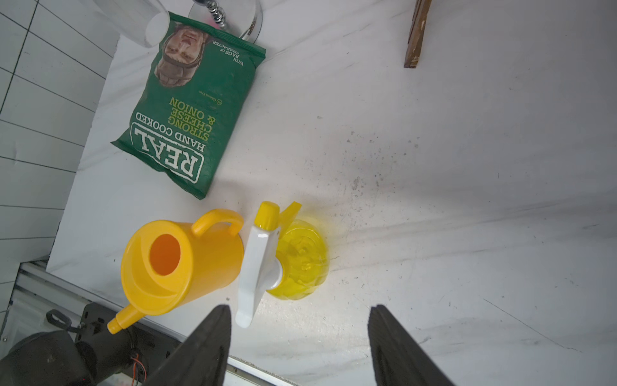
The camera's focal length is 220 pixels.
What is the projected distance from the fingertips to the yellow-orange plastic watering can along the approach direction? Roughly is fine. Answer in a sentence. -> The forward distance from the fingertips along the approach axis to the yellow-orange plastic watering can is 0.10 meters.
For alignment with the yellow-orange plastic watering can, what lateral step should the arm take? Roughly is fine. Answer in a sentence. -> Taken left-right from the claw, the yellow-orange plastic watering can is located 0.13 meters left.
